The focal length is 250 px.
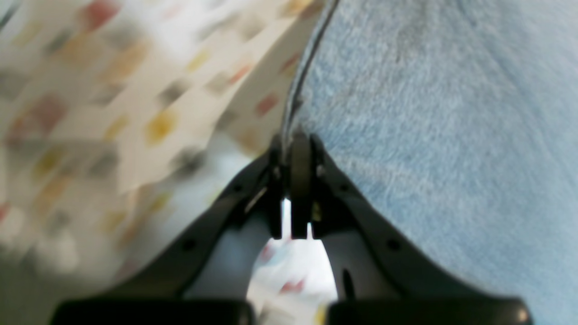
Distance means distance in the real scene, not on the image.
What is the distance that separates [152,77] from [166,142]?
0.112 ft

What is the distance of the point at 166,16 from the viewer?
4.87 inches

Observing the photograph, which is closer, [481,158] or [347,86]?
[347,86]

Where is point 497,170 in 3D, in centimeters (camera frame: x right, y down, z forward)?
(14.9, 0.4, 17.8)

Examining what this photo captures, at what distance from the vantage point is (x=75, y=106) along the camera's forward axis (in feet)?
0.390

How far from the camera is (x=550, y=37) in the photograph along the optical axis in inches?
6.78

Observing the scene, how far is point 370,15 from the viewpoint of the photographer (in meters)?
0.140

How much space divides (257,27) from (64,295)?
0.171m

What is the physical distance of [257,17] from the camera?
13.4 cm

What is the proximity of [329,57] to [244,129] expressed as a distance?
61 millimetres

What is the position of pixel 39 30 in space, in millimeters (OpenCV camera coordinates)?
(-118, -63, 111)

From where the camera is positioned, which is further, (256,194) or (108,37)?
(108,37)

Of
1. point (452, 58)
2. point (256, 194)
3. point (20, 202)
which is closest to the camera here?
point (256, 194)

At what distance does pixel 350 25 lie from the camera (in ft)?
0.450

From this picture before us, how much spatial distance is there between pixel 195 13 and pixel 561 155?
27.2 centimetres

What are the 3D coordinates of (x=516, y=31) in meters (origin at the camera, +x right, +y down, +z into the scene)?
(0.154, -0.092, 0.166)

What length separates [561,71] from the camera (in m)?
0.177

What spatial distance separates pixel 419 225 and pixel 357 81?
4.01 inches

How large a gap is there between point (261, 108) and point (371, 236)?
99 mm

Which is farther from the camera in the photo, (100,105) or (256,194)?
(100,105)

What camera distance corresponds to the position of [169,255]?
0.062 m

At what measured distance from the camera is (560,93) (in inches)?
7.04

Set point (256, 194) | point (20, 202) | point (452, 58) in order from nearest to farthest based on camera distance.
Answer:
point (256, 194)
point (20, 202)
point (452, 58)
